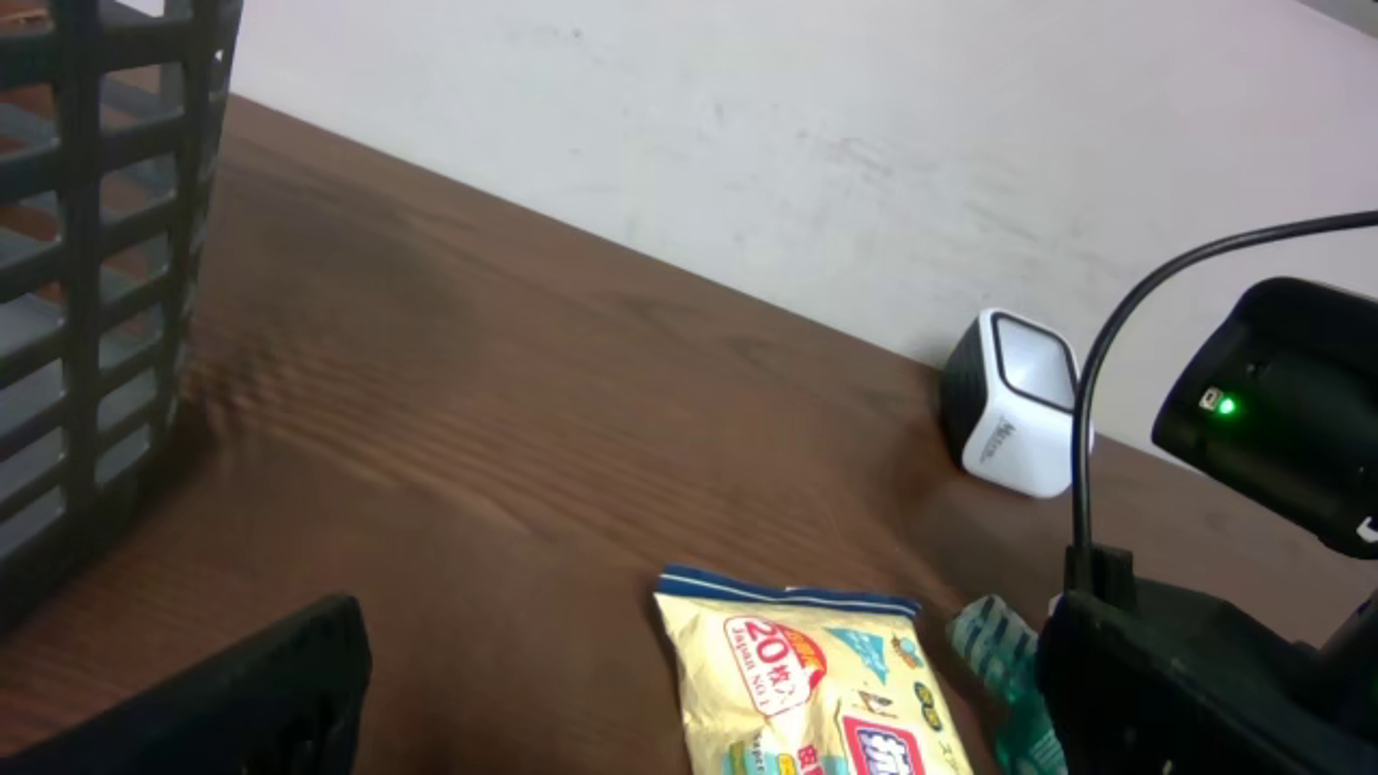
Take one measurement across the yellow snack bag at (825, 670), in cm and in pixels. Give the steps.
Real size ≈ 10.2 cm
Edges: (681, 670), (931, 670)
Size in the image = 931 − 681 = 250 px
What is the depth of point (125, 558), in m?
0.240
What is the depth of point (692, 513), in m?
0.367
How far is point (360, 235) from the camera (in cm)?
46.3
